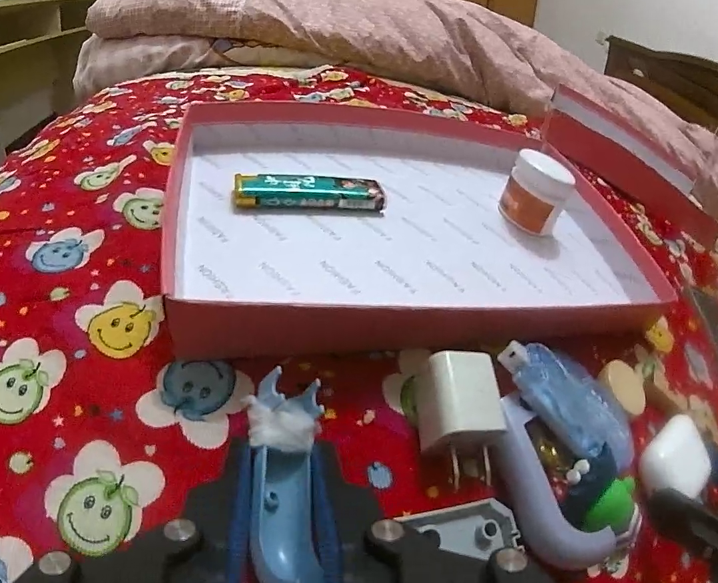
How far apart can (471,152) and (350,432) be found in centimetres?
24.2

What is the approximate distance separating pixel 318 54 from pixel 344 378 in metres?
0.686

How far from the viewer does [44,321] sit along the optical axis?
0.130m

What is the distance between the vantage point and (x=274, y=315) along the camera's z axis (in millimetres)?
124

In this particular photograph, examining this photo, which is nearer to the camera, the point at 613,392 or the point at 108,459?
the point at 108,459

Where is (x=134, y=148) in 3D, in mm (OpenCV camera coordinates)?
(-142, -101, 229)

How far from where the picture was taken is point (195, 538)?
0.065 metres

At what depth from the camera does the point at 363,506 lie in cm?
8.5

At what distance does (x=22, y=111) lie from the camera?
1.220 m

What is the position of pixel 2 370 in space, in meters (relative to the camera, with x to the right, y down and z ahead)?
(-0.135, 0.026, 0.110)

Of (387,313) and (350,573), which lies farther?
(387,313)

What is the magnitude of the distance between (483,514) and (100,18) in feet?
2.896

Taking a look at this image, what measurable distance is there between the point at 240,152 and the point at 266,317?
0.520ft

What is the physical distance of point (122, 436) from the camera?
112 mm

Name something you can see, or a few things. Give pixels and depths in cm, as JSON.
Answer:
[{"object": "red tray", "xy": [399, 329], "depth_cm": 14.4}]

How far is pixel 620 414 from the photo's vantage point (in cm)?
15.4

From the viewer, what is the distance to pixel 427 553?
69 millimetres

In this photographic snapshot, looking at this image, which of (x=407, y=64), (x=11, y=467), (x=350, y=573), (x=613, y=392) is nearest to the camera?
(x=350, y=573)
